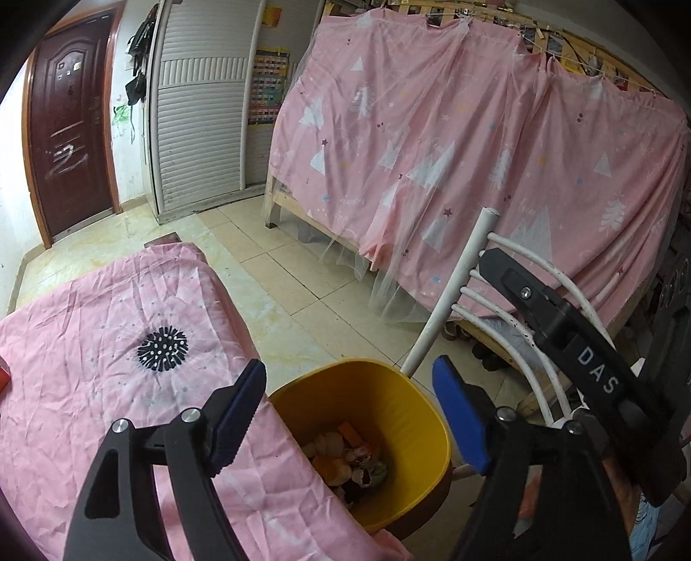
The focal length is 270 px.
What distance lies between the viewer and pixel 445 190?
0.951 meters

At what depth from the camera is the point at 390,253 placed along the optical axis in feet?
3.736

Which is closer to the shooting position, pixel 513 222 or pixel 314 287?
pixel 513 222

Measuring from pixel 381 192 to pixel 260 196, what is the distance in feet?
4.702

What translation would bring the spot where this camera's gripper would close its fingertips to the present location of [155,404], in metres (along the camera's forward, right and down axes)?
(0.021, -0.148, 0.050)

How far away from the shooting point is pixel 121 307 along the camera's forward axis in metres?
0.203

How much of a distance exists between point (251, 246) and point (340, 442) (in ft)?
4.660

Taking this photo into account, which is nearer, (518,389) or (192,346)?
(192,346)

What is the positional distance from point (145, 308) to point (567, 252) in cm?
117.5

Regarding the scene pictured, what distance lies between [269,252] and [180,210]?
2.956 feet

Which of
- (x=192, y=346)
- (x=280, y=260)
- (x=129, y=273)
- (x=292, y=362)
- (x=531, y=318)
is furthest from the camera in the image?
(x=280, y=260)

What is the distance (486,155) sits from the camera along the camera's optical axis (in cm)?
81.2

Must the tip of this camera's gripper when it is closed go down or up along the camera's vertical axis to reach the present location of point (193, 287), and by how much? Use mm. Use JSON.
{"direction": "up", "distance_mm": 42}

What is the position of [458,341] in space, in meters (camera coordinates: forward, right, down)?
(1.325, 0.601, 0.252)

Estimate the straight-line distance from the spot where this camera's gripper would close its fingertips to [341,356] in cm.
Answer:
103.3

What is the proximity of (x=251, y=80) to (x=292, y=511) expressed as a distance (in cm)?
226.5

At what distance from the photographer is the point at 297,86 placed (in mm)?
1194

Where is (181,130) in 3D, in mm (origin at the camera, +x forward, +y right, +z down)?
(1299, -1141, -1124)

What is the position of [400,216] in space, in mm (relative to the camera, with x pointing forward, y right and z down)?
(1069, 226, -326)

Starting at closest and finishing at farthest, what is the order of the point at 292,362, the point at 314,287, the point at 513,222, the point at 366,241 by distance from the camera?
the point at 513,222, the point at 292,362, the point at 366,241, the point at 314,287

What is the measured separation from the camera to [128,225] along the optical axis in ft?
5.088

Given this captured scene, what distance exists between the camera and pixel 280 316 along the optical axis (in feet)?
4.035

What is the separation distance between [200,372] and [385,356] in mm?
1056

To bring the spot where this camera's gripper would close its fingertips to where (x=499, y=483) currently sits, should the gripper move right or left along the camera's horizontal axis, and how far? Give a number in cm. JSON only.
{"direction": "right", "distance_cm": 3.8}

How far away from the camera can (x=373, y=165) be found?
3.742 ft

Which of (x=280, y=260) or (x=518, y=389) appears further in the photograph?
(x=280, y=260)

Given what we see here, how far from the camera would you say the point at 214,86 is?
1.243m
